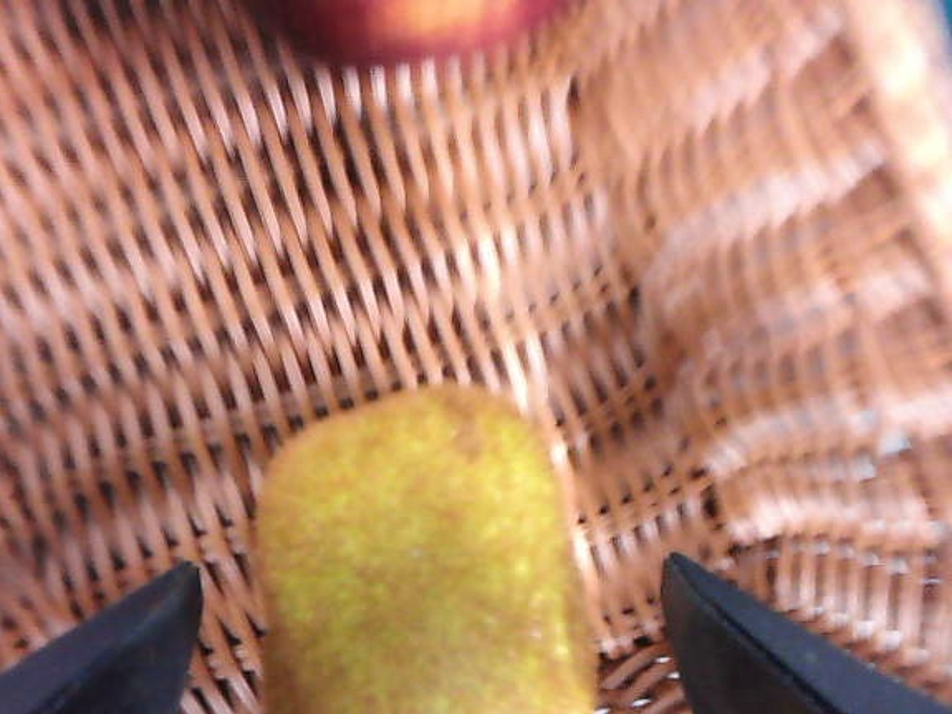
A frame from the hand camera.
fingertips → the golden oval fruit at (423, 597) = 1.5 centimetres.
